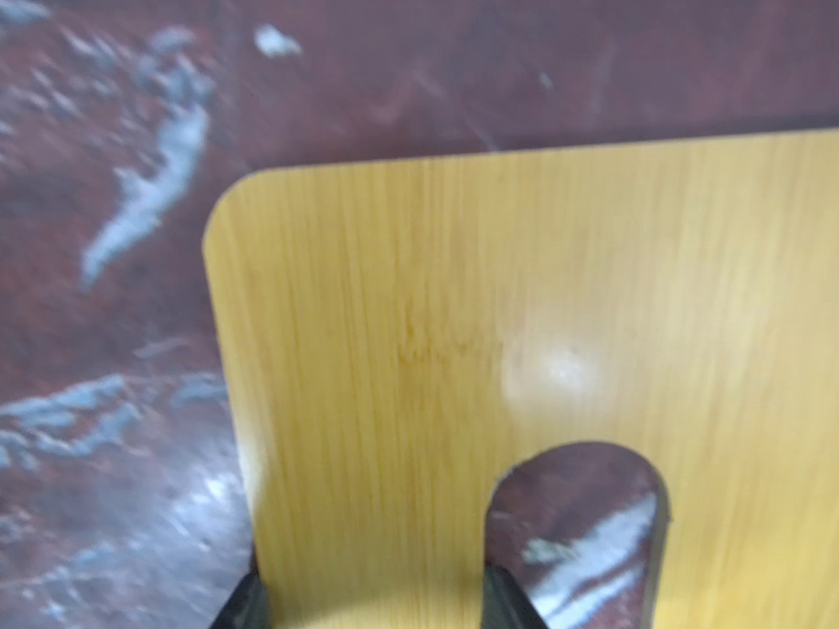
Distance from the fingertips to the bamboo lid at (580,290): 7.0 centimeters.
